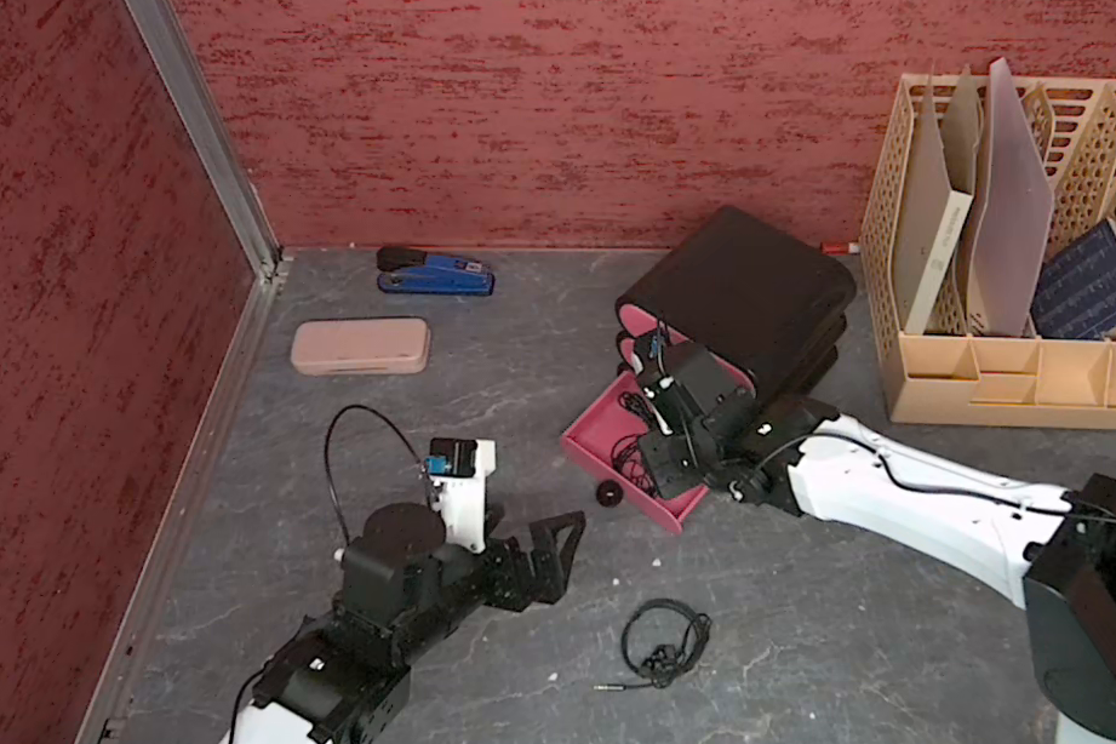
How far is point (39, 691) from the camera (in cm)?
81.5
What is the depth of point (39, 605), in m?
0.81
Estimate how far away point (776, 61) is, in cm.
102.8
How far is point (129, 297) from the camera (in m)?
0.95
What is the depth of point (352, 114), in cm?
109.8
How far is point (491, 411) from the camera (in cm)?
106.7
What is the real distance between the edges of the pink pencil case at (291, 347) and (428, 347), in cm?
17.3
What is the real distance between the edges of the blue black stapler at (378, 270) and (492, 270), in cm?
15.2
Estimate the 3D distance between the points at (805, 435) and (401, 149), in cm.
73.6
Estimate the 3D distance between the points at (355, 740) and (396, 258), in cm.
71.6
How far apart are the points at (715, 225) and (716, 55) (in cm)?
19.9
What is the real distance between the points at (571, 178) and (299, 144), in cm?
35.2
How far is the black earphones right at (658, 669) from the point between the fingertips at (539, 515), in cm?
20.5
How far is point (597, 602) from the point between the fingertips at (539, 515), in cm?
16.0
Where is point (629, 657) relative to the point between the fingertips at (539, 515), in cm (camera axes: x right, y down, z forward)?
8.1, 15.6, 6.9
